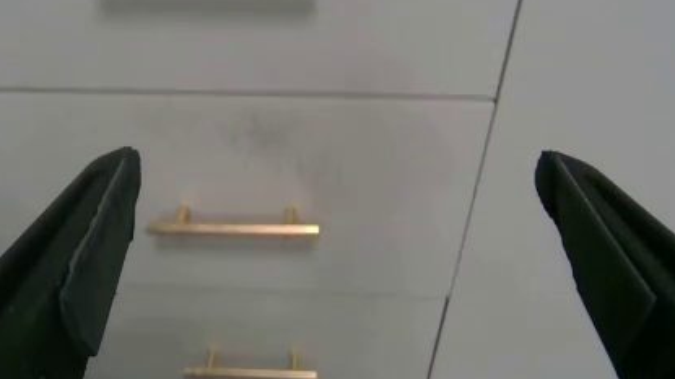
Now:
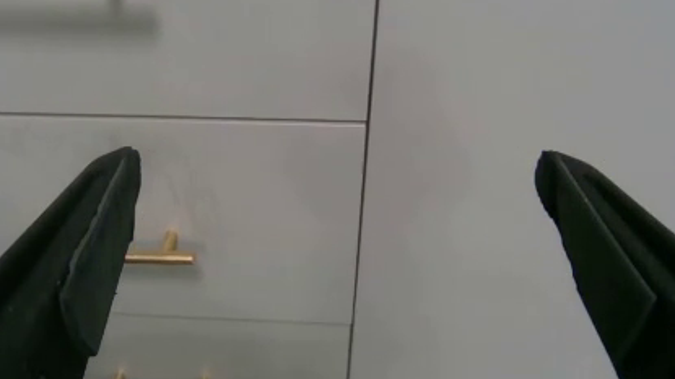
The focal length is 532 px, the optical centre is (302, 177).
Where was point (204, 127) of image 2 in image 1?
[340, 104]
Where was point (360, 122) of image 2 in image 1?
[489, 101]
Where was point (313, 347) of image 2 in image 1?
[405, 321]
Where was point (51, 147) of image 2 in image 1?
[190, 125]
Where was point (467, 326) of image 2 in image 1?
[558, 298]
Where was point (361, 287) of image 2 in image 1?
[463, 260]
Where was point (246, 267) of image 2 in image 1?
[356, 242]
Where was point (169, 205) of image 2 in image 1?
[293, 181]
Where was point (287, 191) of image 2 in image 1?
[408, 165]
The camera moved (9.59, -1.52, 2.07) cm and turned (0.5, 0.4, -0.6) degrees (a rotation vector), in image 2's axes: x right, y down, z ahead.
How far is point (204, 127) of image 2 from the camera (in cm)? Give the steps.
In image 1: (340, 104)
Lens distortion: small
Corrected for the turn = (340, 104) rotated by (-0.5, -0.4, 0.6) degrees = (337, 109)
Disparity in x = 337 - 204 = 133 px
Pixels from centre = 337 - 302 = 35 px
Depth = (focal length × move right - pixels from centre × move ahead) / disparity = (532 × 9.59 - 35 × 2.07) / 133 = (5101.88 - 72.45) / 133 = 5029.43 / 133 = 37.8 cm
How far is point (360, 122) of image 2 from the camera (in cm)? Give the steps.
In image 1: (489, 101)
Lens distortion: small
Corrected for the turn = (489, 101) rotated by (-0.5, -0.4, 0.6) degrees = (485, 108)
Disparity in x = 485 - 360 = 125 px
Pixels from centre = 485 - 302 = 183 px
Depth = (focal length × move right - pixels from centre × move ahead) / disparity = (532 × 9.59 - 183 × 2.07) / 125 = (5101.88 - 378.81) / 125 = 4723.07 / 125 = 37.8 cm
